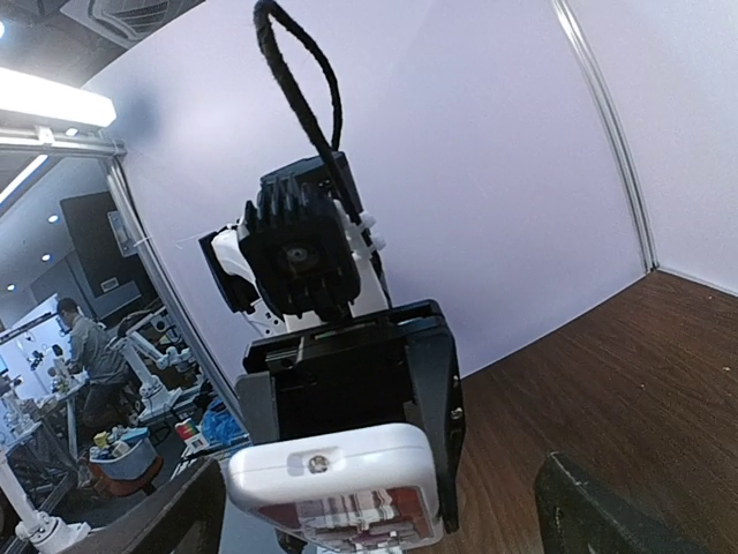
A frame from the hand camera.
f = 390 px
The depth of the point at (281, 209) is 128mm.
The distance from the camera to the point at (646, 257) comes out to 782mm.
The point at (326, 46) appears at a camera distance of 658mm.
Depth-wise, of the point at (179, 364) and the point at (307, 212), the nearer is the point at (307, 212).
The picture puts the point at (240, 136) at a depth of 684mm.
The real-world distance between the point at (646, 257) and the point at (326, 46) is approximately 850mm.
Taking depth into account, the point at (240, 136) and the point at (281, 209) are 645mm apart.
